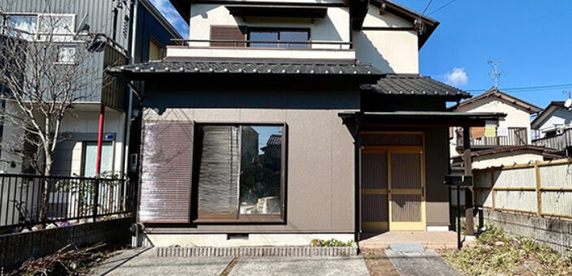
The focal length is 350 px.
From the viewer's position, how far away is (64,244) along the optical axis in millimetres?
5997

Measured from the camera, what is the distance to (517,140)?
21070 millimetres

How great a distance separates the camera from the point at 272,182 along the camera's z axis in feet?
22.5

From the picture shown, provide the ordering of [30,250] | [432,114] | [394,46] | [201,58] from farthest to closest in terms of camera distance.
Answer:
1. [394,46]
2. [201,58]
3. [432,114]
4. [30,250]

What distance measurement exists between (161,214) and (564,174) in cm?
733

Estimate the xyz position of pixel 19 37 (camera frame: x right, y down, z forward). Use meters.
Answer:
(-5.84, -2.22, 8.02)

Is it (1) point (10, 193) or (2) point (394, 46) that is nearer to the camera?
(1) point (10, 193)

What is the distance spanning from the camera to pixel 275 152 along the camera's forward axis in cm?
689

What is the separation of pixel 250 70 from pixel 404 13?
5.60 meters

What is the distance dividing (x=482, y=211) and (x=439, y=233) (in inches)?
55.1

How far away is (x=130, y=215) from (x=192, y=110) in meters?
3.20

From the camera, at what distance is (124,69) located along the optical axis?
6.84 m

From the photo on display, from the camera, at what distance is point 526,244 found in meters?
6.14

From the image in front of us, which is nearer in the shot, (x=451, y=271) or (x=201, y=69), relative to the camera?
(x=451, y=271)

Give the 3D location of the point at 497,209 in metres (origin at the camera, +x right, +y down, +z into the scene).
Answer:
(4.94, 1.67, 7.86)

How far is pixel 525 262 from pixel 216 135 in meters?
5.80

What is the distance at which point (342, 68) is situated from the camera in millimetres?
7172

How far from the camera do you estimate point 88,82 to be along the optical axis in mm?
8660

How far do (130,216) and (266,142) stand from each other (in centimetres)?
390

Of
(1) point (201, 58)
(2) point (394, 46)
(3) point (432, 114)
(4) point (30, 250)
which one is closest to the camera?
(4) point (30, 250)

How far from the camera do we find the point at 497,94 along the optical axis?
2270cm

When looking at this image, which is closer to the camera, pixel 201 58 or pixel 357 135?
pixel 357 135

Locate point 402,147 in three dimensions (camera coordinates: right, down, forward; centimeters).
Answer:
(285, 23, 833)
